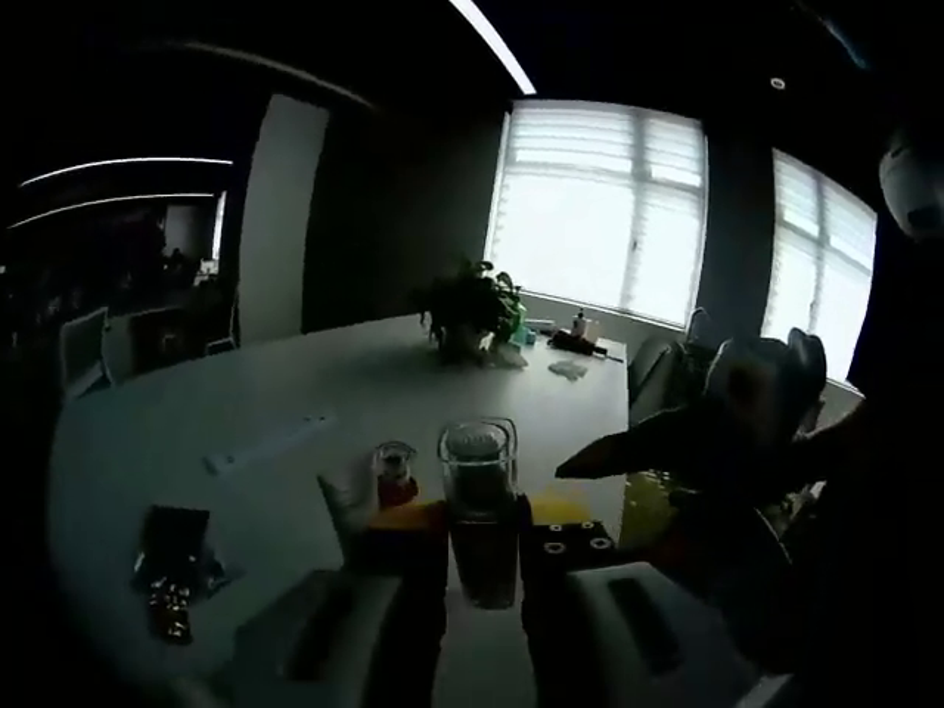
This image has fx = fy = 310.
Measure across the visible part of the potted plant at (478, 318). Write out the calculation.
Real size: about 30.2 cm
Edges: (448, 277), (496, 343)
Apparent size = sqrt((496 - 448)^2 + (343 - 277)^2) = 82 px
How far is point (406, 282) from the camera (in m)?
2.92
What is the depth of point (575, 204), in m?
2.20
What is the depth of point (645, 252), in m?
2.05
